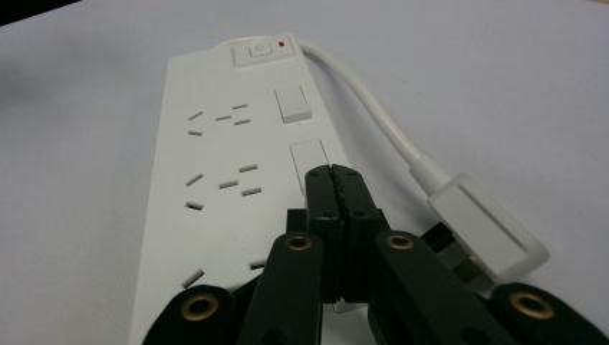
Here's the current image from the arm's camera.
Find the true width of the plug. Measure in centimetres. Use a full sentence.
For the plug, the width is 1.7 centimeters.

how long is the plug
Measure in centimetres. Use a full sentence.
Tip to tip, the plug measures about 5.1 centimeters.

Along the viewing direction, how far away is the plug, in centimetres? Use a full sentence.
Relative to the camera, the plug sits at a depth of 8.9 centimeters.

